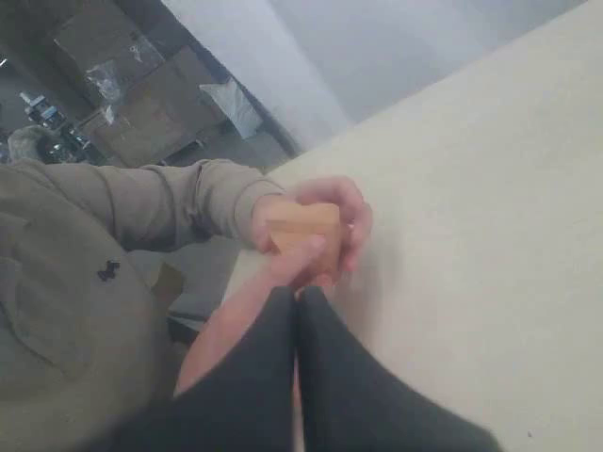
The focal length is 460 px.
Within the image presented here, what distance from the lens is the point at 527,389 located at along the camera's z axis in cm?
22.1

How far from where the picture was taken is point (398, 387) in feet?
0.234

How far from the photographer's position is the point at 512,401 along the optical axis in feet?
0.728

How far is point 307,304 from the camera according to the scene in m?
0.104

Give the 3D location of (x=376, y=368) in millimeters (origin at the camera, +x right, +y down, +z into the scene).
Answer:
(13, 27, 78)

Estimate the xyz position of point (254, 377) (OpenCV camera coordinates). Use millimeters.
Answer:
(-7, 27, 73)

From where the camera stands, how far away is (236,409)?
6.2cm

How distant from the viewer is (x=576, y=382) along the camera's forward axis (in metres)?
0.211

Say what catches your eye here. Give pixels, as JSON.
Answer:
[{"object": "small wooden block", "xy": [301, 221]}]

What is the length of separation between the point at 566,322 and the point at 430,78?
450 mm

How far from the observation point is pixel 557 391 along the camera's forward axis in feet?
0.698

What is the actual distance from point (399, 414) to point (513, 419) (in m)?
0.190

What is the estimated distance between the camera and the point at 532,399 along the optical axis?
0.712 feet
